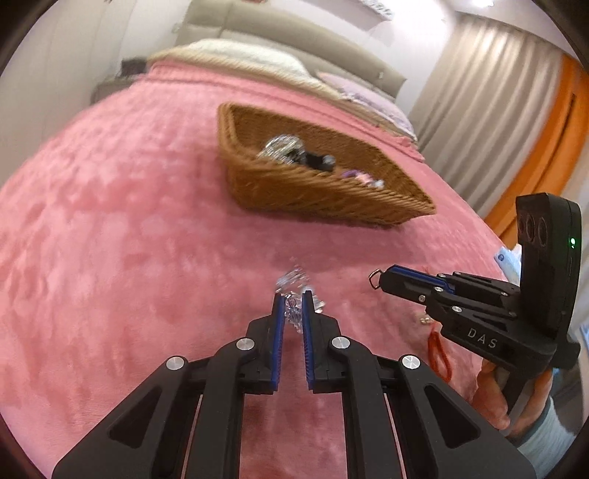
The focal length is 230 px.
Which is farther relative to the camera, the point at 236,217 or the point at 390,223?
the point at 390,223

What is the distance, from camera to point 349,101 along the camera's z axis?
105.7cm

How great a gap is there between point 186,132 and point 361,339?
338mm

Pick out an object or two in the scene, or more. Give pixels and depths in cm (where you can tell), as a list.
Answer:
- clear crystal bead bracelet (292, 282)
- small metal charm (423, 320): 19.0 cm

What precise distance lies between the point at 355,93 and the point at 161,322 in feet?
4.583

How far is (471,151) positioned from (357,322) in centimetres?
210.7

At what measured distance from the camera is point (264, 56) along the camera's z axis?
83.6cm

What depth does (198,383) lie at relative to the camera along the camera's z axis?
0.061m

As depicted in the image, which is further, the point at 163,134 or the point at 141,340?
the point at 163,134

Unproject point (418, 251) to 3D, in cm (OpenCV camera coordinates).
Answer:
(17.4, 1.0, 28.5)

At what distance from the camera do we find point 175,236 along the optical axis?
0.150 metres

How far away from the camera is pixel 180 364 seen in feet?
0.206

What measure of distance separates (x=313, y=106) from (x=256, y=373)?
3.415 feet

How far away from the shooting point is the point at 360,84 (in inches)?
58.44

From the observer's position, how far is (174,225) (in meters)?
0.157

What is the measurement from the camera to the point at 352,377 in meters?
0.061

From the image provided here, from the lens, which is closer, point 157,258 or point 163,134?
point 157,258

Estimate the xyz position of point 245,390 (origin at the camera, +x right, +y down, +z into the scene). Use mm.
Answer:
(-17, 51, 66)
